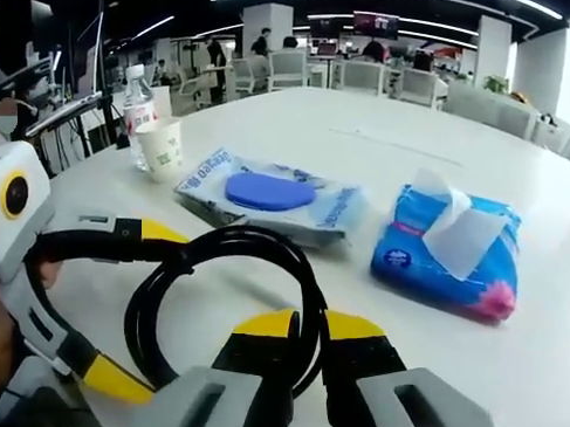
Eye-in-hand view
Query: Tell me the distance between the camera and the surface at column 199, row 233. [centimetres]
Result: 25.1 cm
Query: Camera-to-surface at column 409, row 139 range in centimetres?
Result: 48.6 cm
Query: Estimate the camera's range to the surface at column 134, row 235. [centimetres]
Result: 15.6 cm
